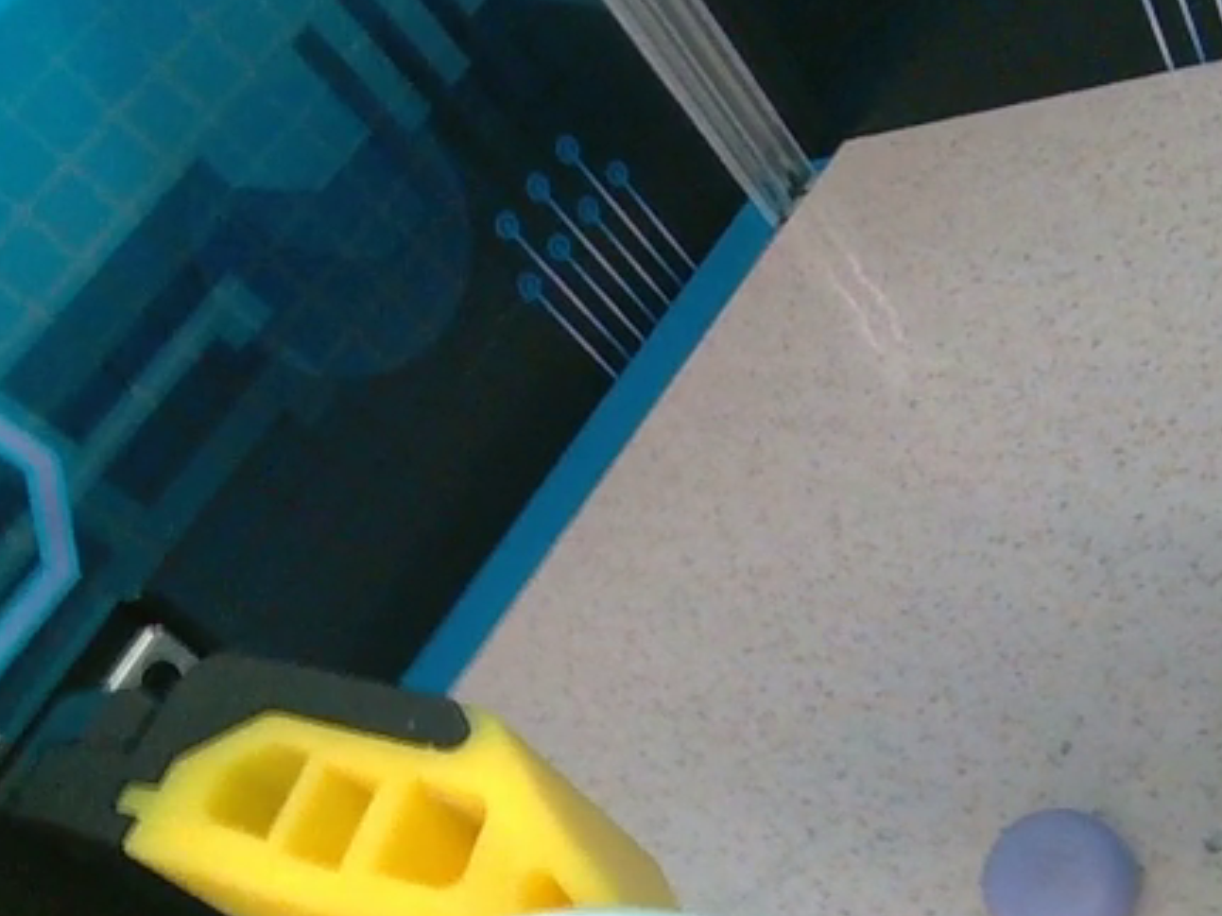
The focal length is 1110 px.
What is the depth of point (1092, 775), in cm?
39.2
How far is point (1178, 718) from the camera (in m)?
0.384
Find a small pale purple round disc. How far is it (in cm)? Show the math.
Pixel: (1064, 877)
Edges: (985, 903), (1134, 856)
Span in the image = √((1134 - 985)² + (903 - 856)²) = 156 px
Physical span ≈ 4.9 cm
Distance = focal length · physical span / span in the image = 1110 · 4.9 / 156 = 34.9 cm
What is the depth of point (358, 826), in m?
0.117
